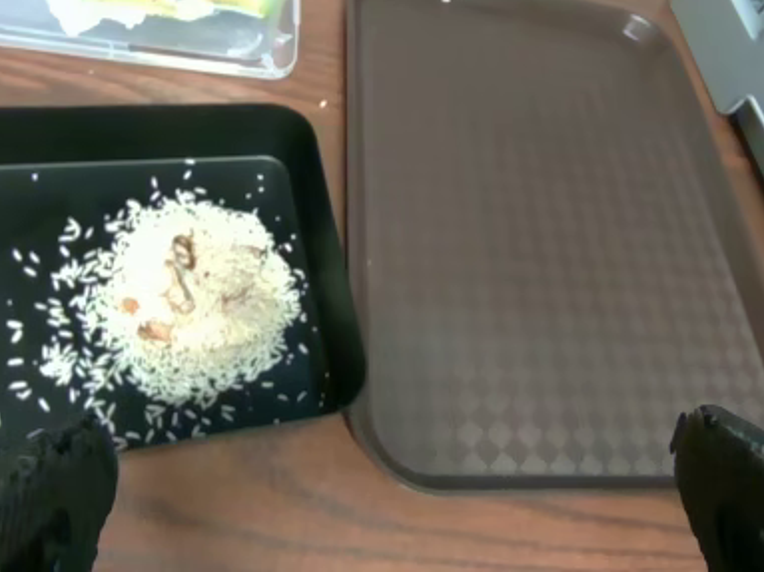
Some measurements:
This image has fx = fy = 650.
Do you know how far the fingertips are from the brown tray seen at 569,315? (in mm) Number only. 342
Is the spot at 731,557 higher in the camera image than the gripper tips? no
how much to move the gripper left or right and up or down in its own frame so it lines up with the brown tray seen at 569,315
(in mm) right by 115, down by 168
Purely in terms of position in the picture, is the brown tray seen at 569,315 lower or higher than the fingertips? higher
